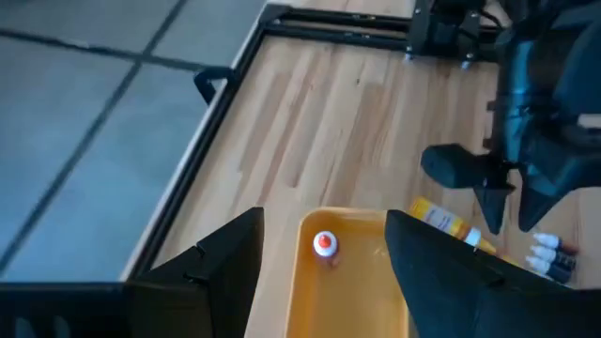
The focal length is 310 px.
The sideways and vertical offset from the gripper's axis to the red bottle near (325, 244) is 1.6 centimeters right and 14.7 centimeters down.
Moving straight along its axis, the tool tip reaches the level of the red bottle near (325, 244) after 21.0 centimeters.
